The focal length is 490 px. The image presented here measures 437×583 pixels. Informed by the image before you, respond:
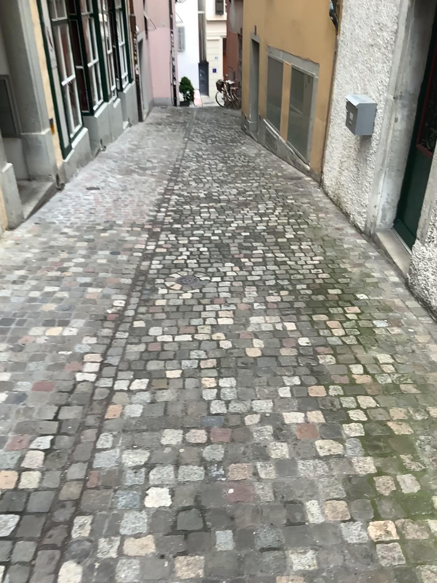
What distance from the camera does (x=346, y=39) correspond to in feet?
15.1

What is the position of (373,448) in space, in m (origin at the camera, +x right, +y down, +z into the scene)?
(0.68, 0.71, 2.12)

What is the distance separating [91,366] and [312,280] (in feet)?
6.08

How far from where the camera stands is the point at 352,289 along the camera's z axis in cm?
362

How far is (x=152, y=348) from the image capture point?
2904mm

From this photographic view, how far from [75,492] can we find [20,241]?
3081 millimetres

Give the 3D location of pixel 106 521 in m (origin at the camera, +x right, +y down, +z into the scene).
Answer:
(-0.41, 0.88, 1.81)

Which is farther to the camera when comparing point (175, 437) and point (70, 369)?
point (70, 369)

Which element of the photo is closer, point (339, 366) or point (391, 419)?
point (391, 419)

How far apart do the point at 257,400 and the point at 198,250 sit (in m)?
2.14

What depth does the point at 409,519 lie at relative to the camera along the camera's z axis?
1787 millimetres

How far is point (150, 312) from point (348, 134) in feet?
8.96

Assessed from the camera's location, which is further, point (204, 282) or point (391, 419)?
point (204, 282)

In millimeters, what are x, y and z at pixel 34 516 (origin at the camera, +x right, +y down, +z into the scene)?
(-688, 869, 1826)

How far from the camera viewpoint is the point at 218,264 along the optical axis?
13.4ft

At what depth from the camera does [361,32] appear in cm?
443

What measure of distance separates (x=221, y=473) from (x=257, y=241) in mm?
2816

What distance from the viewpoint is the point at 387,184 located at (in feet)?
14.1

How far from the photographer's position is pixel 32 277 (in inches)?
148

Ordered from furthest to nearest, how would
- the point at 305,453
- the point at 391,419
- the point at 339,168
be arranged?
the point at 339,168 > the point at 391,419 > the point at 305,453

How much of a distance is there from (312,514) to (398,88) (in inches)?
133

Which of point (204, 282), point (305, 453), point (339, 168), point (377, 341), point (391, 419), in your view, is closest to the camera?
point (305, 453)

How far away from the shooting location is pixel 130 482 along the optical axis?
197cm
